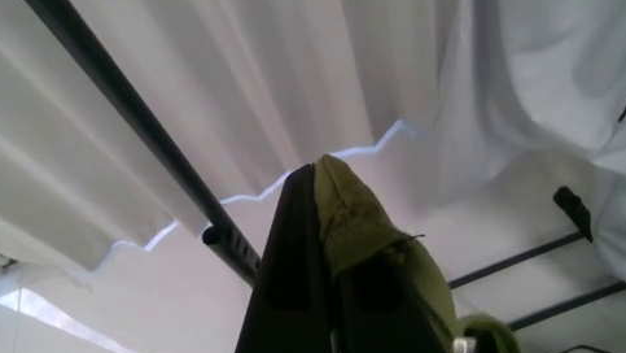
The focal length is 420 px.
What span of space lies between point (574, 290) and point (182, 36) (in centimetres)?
108.6

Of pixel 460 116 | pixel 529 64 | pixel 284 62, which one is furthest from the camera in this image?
pixel 284 62

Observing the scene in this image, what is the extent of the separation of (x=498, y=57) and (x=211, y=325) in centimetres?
99.9

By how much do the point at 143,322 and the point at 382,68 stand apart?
1.02 meters

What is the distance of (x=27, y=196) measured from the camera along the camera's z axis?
110.1cm

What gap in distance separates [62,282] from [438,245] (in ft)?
4.04

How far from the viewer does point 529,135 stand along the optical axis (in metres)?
0.64

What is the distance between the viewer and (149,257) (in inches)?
53.30

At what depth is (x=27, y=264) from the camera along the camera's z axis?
4.703 ft

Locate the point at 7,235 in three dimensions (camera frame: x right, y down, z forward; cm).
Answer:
(-91.6, 17.6, 117.5)

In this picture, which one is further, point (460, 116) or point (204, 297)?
point (204, 297)

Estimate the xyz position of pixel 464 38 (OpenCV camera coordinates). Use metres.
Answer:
(0.199, -0.182, 0.576)

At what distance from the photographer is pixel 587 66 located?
52.1 cm

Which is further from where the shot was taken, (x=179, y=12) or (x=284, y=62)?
(x=284, y=62)

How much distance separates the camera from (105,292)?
4.311 feet

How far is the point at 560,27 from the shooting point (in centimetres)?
50.6

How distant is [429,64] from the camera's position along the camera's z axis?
1138mm

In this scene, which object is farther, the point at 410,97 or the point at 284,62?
the point at 410,97

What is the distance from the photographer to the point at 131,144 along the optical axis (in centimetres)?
106.4

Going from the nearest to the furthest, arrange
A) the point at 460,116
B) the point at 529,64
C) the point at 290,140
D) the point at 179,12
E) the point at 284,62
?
the point at 529,64
the point at 460,116
the point at 179,12
the point at 284,62
the point at 290,140

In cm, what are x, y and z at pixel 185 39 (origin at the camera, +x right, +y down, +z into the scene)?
(-28.0, -30.1, 91.4)

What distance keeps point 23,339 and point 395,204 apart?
4.175 ft

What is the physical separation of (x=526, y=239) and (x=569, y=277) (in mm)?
127
